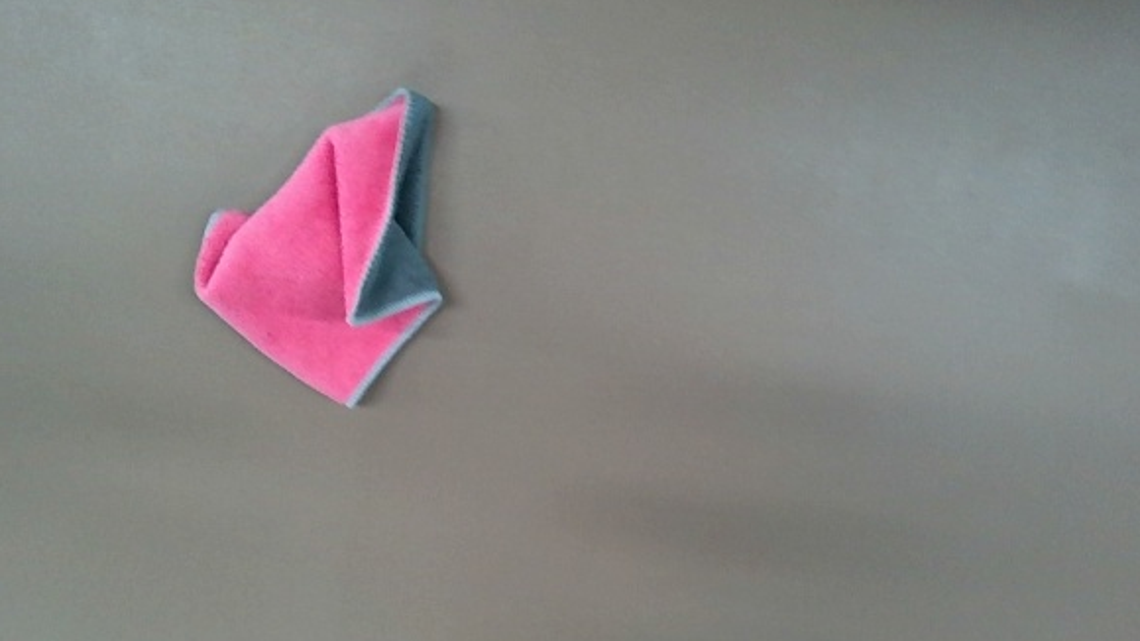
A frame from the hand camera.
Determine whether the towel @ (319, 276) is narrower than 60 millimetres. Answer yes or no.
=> No
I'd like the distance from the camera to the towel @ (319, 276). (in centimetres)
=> 49.2
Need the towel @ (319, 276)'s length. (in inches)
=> 7.0
